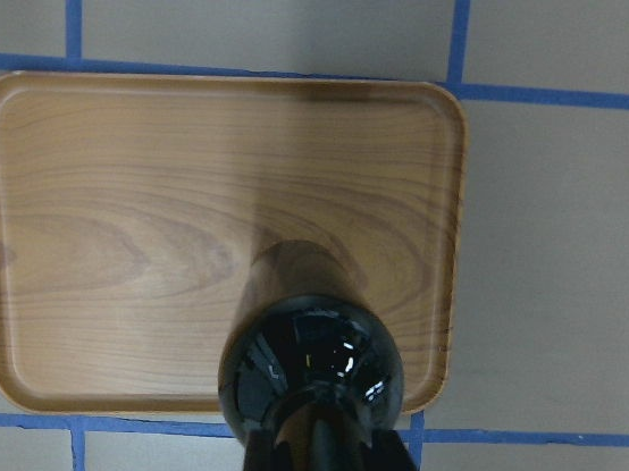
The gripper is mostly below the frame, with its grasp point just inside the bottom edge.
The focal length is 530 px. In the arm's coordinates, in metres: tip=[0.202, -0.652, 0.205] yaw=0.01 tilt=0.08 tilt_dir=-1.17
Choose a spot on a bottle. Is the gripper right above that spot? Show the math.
Bottle: pixel (313, 369)
Where the gripper would land: (291, 306)
Offset right in the image ≈ -0.001 m
Offset up in the image ≈ 0.022 m (as if seen from straight overhead; perspective puts the point's pixel below the landing spot)
Image right, in the arm's axes = (cos(yaw), sin(yaw)) = (cos(0.01), sin(0.01)) = (1.000, 0.010)
Image up, in the arm's axes = (-sin(yaw), cos(yaw)) = (-0.010, 1.000)
Move = offset right × image right + offset up × image up = -0.001 × (1.000, 0.010) + 0.022 × (-0.010, 1.000) = (-0.001, 0.022) m
Target = tip + move = (0.202, -0.652) + (-0.001, 0.022) = (0.201, -0.630) m
Distance to move = √((-0.001)² + 0.022²) = 0.022 m
Lined up (within 0.02 m)? 0.022 ≥ 0.02, so no
